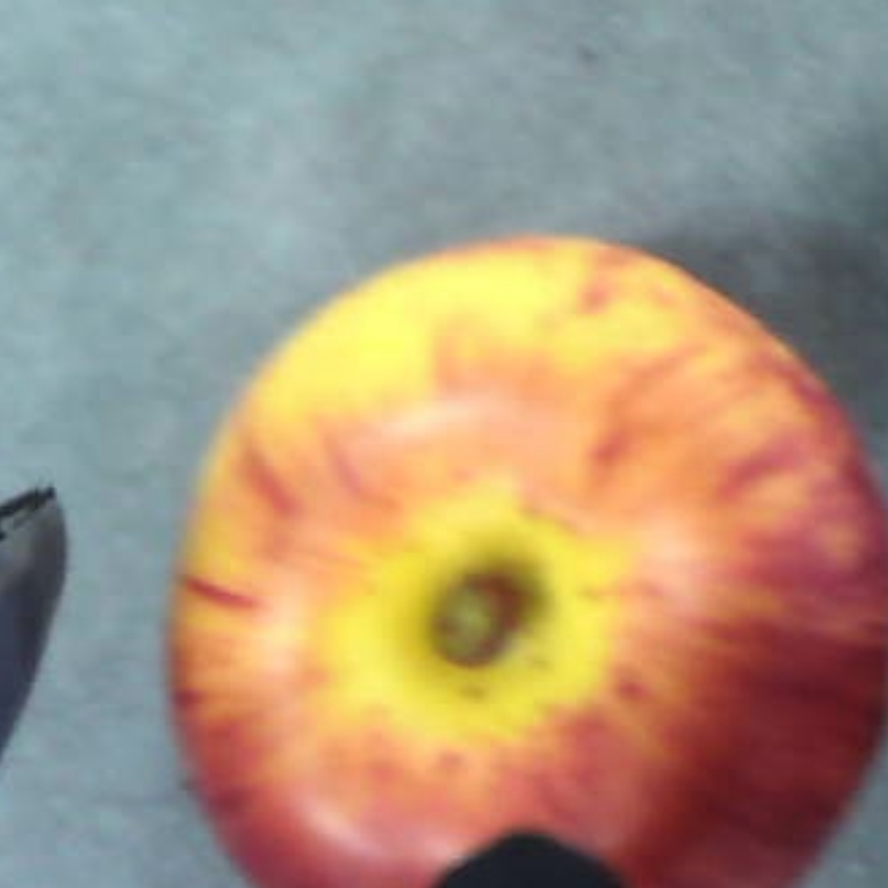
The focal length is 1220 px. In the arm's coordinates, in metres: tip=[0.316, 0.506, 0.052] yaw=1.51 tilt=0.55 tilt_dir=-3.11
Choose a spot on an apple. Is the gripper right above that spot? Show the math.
Apple: pixel (531, 567)
Spot straight below the gripper: (510, 524)
Error right in the image ≈ 0.003 m
Error up in the image ≈ -0.003 m
Image right, in the arm's axes = (cos(yaw), sin(yaw)) = (cos(1.51), sin(1.51)) = (0.061, 0.998)
Image up, in the arm's axes = (-sin(yaw), cos(yaw)) = (-0.998, 0.061)
Move = error right × image right + error up × image up = 0.003 × (0.061, 0.998) + (-0.003) × (-0.998, 0.061) = (0.003, 0.003) m
New position = tip + move = (0.316, 0.506) + (0.003, 0.003) = (0.319, 0.509) m
Length of the move = √(0.003² + 0.003²) = 0.004 m
Lined up (within 0.02 m)? 0.004 < 0.02, so yes
